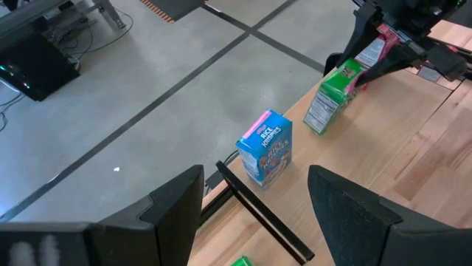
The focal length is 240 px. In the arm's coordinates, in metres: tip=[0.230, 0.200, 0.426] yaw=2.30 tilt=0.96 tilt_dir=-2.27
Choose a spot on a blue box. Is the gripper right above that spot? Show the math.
Blue box: at (264, 143)
Spot straight below the gripper: (284, 259)
Gap right in the image ~ -0.008 m
Gap up in the image ~ 0.119 m
Image right, in the arm's axes = (cos(yaw), sin(yaw)) = (cos(2.30), sin(2.30)) = (-0.666, 0.746)
Image up, in the arm's axes = (-sin(yaw), cos(yaw)) = (-0.746, -0.666)
Move = gap right * image right + gap up * image up = -0.008 * (-0.666, 0.746) + 0.119 * (-0.746, -0.666) = (-0.083, -0.085) m
Goal = tip + move = (0.230, 0.200) + (-0.083, -0.085) = (0.147, 0.115) m
Length of the move = sqrt((-0.083)**2 + (-0.085)**2) = 0.119 m
Lined up (within 0.02 m)? 0.119 >= 0.02, so no
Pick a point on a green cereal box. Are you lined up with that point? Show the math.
Green cereal box: at (336, 92)
Spot straight below the gripper: (284, 259)
Gap right in the image ~ 0.096 m
Gap up in the image ~ 0.187 m
Image right, in the arm's axes = (cos(yaw), sin(yaw)) = (cos(2.30), sin(2.30)) = (-0.666, 0.746)
Image up, in the arm's axes = (-sin(yaw), cos(yaw)) = (-0.746, -0.666)
Move = gap right * image right + gap up * image up = 0.096 * (-0.666, 0.746) + 0.187 * (-0.746, -0.666) = (-0.203, -0.053) m
Goal = tip + move = (0.230, 0.200) + (-0.203, -0.053) = (0.027, 0.147) m
Length of the move = sqrt((-0.203)**2 + (-0.053)**2) = 0.210 m
Lined up (within 0.02 m)? 0.210 >= 0.02, so no
